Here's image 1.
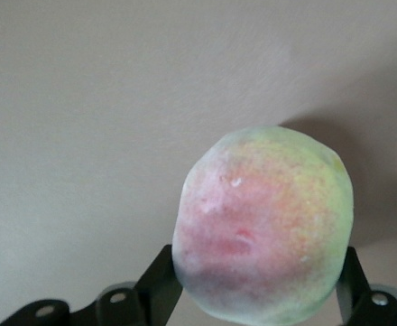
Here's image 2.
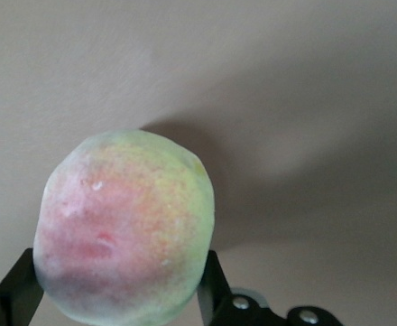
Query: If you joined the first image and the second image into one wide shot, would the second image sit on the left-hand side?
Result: no
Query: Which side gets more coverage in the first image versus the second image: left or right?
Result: left
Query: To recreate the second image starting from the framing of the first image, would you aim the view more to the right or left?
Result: right
